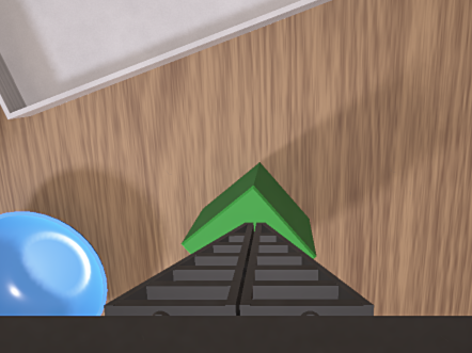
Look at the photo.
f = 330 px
Hand cam up/down from the gripper's centerline for the bowl at (46,268) ... down
Hand cam up/down from the gripper's centerline for the spot at (231,38) ... up
Hand cam up/down from the gripper's centerline for the spot at (12,25) ... up
Hand cam up/down from the gripper's centerline for the spot at (327,140) ... up
the cube at (252,207) separation from fingertips (mm) ... 51
depth of the bowl at (46,268) (mm) ... 272
the spot at (231,38) distance along gripper axis (mm) ... 110
